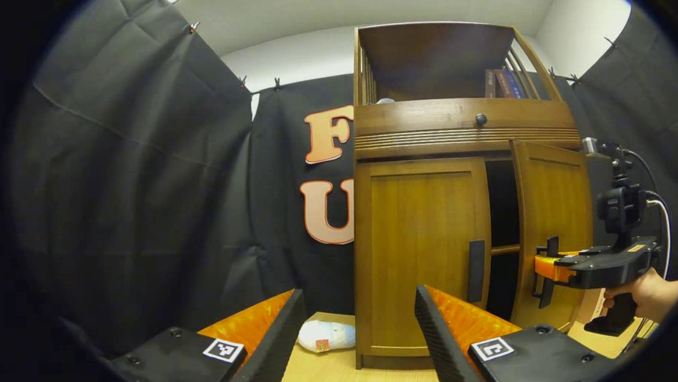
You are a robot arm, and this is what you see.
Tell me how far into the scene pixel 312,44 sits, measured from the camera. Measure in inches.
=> Around 79.4 in.
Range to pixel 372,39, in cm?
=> Maybe 70.7 cm.
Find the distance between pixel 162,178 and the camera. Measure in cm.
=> 63.1 cm, roughly.
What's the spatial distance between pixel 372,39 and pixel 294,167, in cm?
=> I get 74.1 cm.
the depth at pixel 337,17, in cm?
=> Depth: 186.6 cm.
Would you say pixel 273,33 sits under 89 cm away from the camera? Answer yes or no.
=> no
